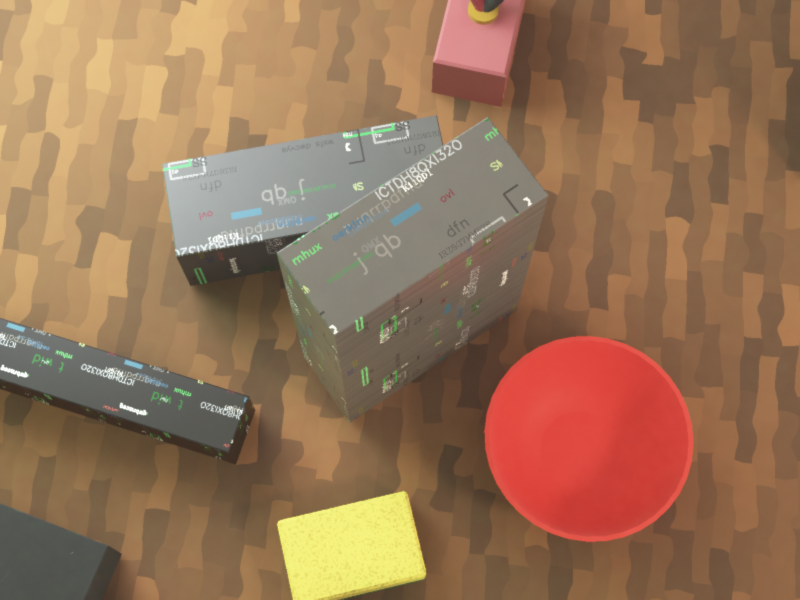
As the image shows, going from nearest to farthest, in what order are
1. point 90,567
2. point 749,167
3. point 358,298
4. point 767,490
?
1. point 358,298
2. point 90,567
3. point 767,490
4. point 749,167

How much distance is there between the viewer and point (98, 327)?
39.01 inches

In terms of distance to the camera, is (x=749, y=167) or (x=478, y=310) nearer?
(x=478, y=310)

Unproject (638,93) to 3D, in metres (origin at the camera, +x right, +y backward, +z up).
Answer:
(0.178, -1.043, 0.154)

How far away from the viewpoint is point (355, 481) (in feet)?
3.15

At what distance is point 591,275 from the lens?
1002mm

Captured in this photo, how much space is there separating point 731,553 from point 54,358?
1.558 feet

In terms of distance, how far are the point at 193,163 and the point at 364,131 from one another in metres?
0.12

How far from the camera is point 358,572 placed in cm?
91.5

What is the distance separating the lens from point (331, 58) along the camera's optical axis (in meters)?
1.05

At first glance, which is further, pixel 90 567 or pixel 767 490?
pixel 767 490

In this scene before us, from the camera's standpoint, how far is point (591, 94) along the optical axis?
104.3cm

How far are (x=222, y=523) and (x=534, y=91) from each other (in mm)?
390

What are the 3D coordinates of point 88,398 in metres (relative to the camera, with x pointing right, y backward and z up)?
(-0.207, -0.930, -0.066)

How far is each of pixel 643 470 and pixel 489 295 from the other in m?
0.17

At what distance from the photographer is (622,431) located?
96.4cm

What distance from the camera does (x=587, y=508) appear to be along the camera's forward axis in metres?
0.94

